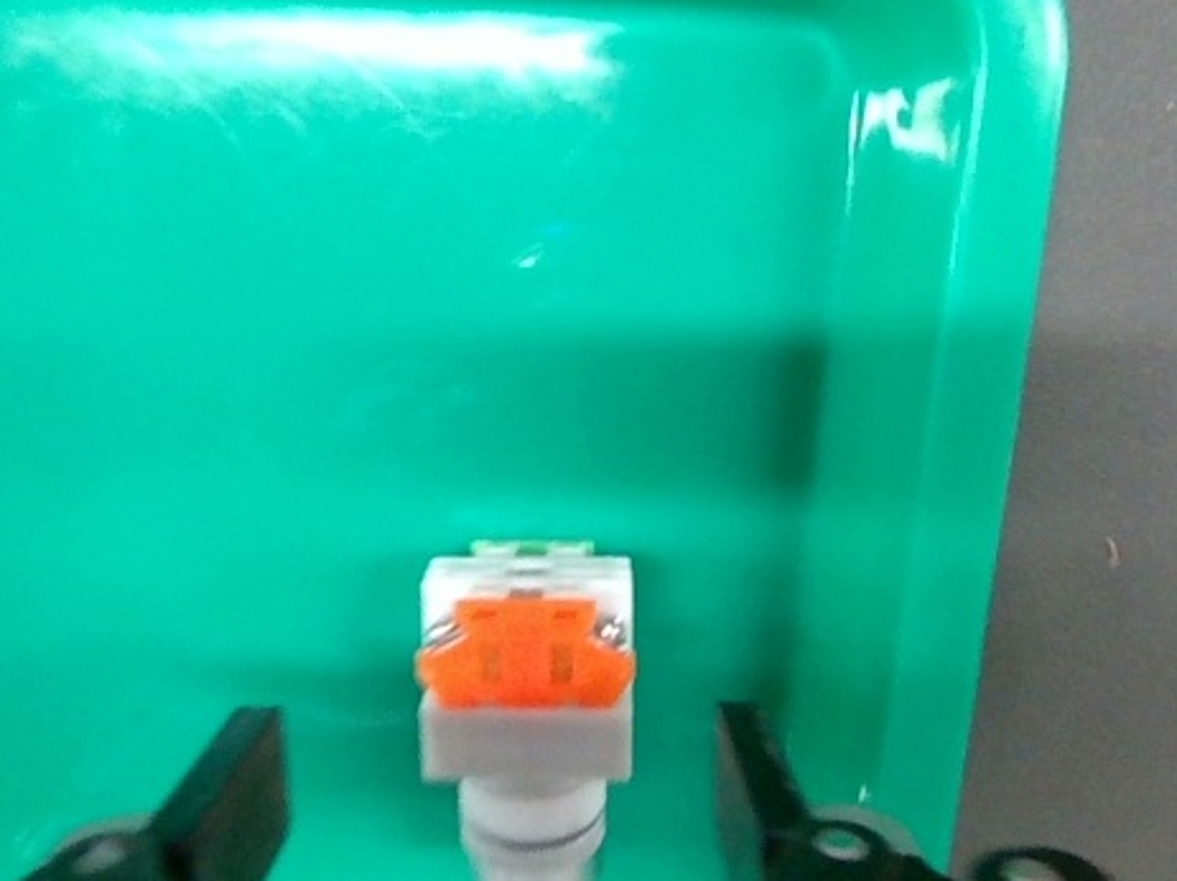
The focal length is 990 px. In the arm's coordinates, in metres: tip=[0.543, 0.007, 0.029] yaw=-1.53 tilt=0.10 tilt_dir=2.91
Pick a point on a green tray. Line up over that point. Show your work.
Green tray: at (250, 176)
Going straight down, the gripper lands at: (505, 762)
Error right in the image: about -0.045 m
Error up in the image: about 0.102 m
Image right, in the arm's axes = (cos(yaw), sin(yaw)) = (cos(-1.53), sin(-1.53)) = (0.041, -0.999)
Image up, in the arm's axes = (-sin(yaw), cos(yaw)) = (0.999, 0.041)
Move = error right * image right + error up * image up = -0.045 * (0.041, -0.999) + 0.102 * (0.999, 0.041) = (0.100, 0.049) m
Goal = tip + move = (0.543, 0.007) + (0.100, 0.049) = (0.643, 0.056) m
Length of the move = sqrt(0.100^2 + 0.049^2) = 0.111 m
Lined up to begin with (within 0.02 m)? 0.111 >= 0.02, so no
